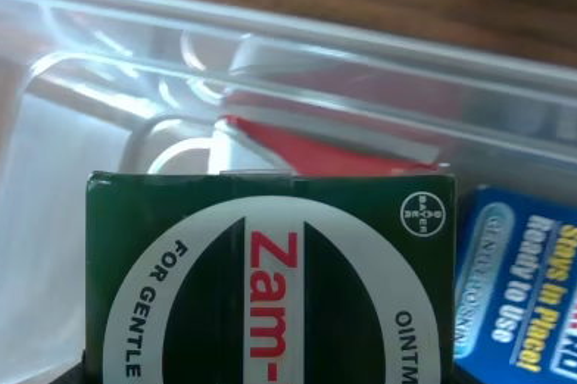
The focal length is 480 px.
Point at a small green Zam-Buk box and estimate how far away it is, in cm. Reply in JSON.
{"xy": [268, 358], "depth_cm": 7.6}
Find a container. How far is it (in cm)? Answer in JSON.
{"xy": [43, 78], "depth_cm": 12.7}
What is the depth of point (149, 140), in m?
0.19
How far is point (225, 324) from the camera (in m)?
0.08
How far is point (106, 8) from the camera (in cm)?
8.4
